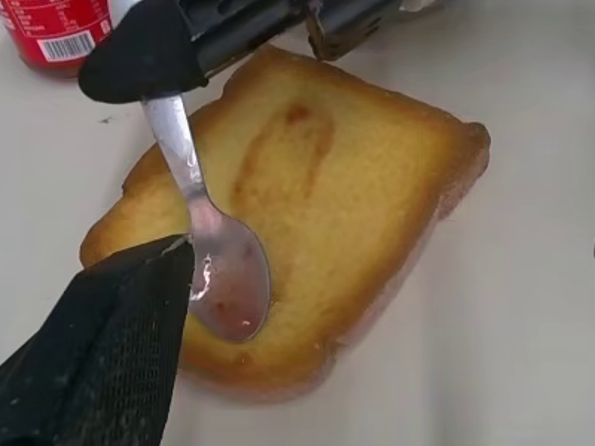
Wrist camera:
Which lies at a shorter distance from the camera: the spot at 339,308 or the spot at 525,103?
The spot at 339,308.
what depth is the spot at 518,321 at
19cm.
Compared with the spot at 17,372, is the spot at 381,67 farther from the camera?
Yes.
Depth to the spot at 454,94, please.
25cm.
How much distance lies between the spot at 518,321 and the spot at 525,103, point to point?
11cm.
